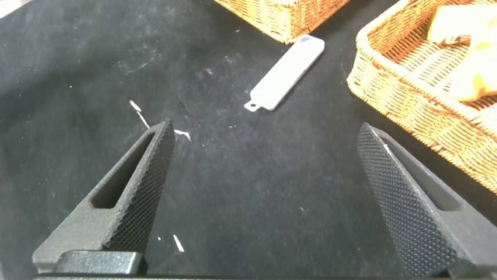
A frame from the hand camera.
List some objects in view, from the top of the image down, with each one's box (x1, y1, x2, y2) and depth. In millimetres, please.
wicker basket: [347, 0, 497, 194], 229 mm
yellow object: [450, 12, 497, 101], 248 mm
white plastic strip: [245, 35, 325, 112], 326 mm

